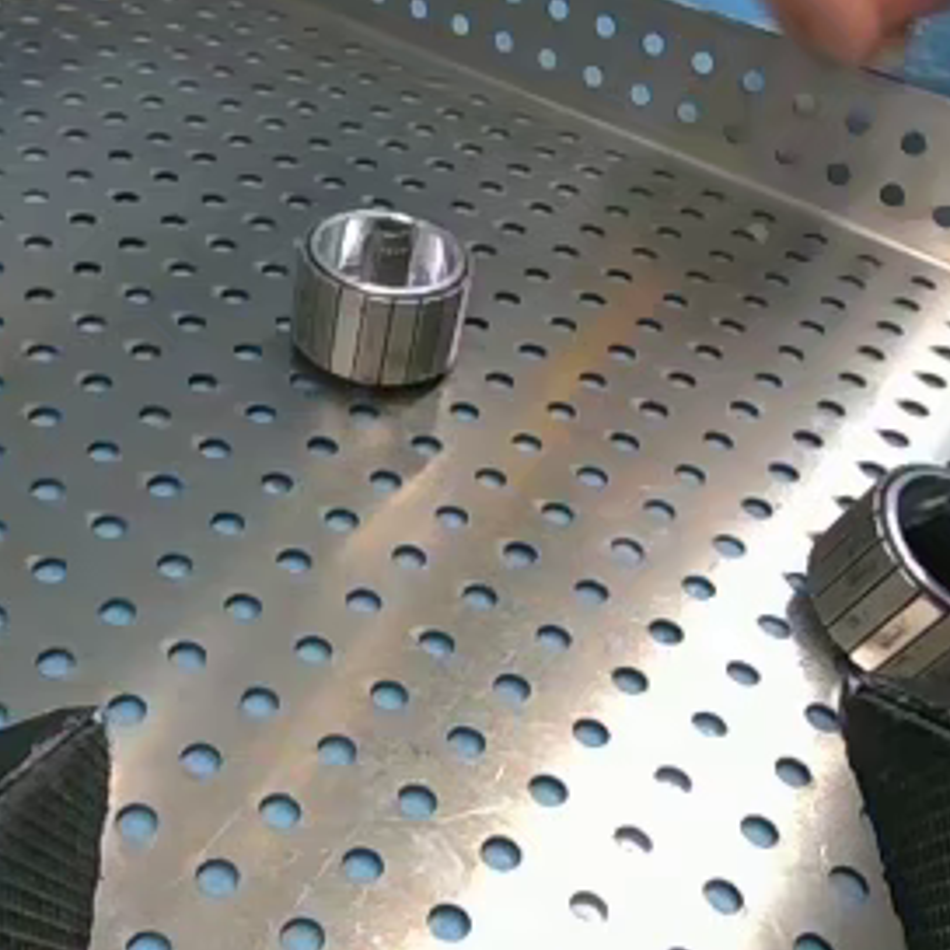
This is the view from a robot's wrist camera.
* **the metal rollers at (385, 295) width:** 1.3 inches
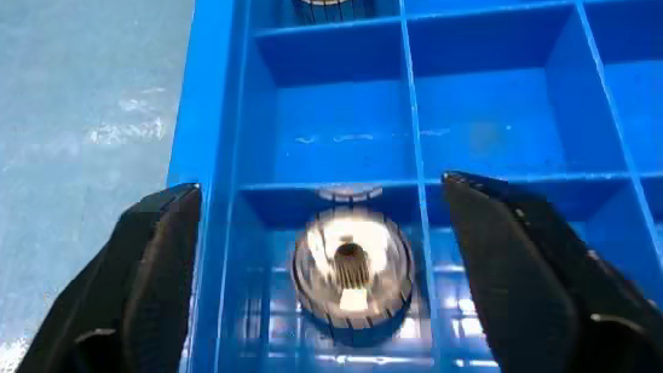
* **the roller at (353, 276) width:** 1.4 inches
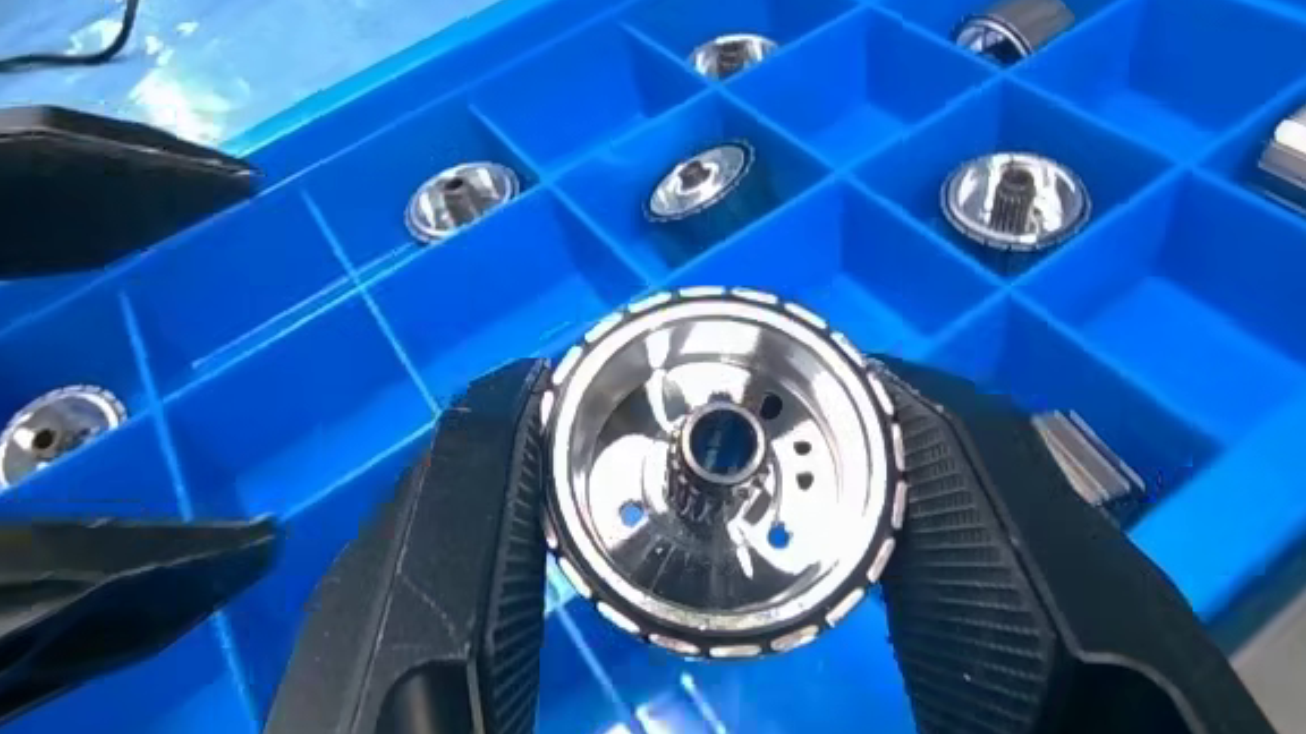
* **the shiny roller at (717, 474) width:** 1.4 inches
